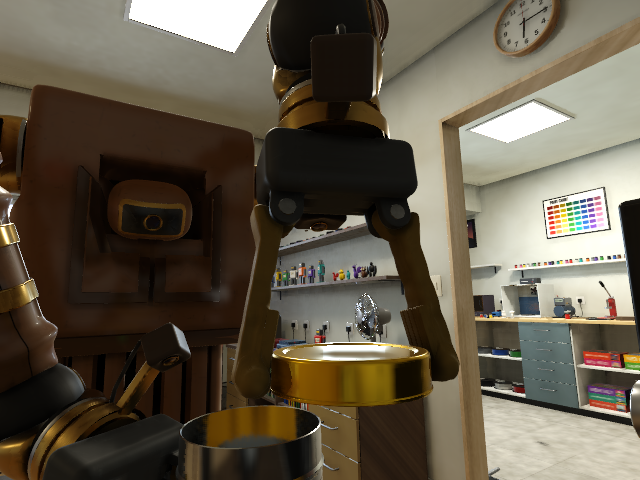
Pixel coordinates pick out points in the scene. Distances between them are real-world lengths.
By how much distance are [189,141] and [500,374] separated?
5.17 m

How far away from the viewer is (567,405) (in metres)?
3.62

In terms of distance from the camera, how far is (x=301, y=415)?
247mm

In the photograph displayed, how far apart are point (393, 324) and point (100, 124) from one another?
220.9 centimetres

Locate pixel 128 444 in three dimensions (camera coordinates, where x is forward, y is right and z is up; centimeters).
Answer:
(24.6, -12.0, -12.9)

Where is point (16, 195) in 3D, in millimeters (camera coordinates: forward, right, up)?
(3474, -2697, 395)

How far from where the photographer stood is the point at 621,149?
3895 mm

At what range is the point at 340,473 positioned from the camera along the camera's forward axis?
2.04 m

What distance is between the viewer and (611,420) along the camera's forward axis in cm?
337.1

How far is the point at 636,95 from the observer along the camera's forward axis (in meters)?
2.97

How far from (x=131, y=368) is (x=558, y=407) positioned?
432.2 centimetres

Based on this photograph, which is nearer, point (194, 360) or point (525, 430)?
point (194, 360)

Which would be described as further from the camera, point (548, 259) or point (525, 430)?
point (548, 259)

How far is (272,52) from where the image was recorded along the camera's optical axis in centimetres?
25.8

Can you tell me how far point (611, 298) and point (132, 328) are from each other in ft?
14.45

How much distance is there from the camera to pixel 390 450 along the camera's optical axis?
2.04m

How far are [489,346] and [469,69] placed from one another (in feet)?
12.34

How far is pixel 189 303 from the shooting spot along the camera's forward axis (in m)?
0.56

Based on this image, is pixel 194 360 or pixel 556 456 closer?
pixel 194 360

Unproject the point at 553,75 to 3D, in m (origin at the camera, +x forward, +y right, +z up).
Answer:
(1.791, 1.070, 0.754)

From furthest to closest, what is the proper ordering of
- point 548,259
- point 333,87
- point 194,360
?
point 548,259, point 194,360, point 333,87

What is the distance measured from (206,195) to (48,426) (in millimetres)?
393

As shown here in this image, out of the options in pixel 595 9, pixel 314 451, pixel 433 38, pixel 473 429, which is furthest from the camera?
pixel 433 38
